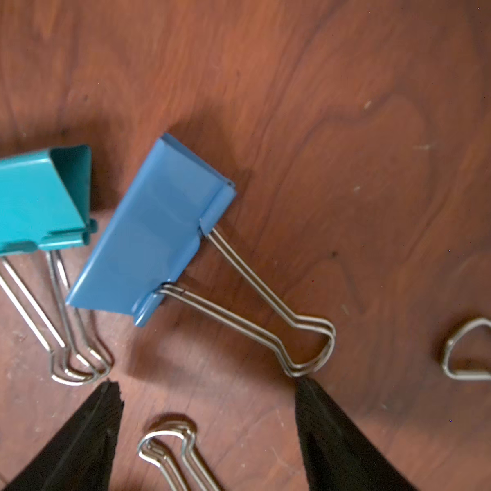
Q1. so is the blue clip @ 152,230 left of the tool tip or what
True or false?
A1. true

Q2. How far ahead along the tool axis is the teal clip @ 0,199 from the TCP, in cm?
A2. 1.0 cm

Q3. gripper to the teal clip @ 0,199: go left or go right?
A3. left

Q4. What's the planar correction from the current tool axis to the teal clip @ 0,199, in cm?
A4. left 5.9 cm and up 6.4 cm

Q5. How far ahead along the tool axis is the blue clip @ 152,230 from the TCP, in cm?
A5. 0.5 cm

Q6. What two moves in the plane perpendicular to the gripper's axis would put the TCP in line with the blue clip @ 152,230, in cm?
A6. left 1.6 cm and up 5.7 cm

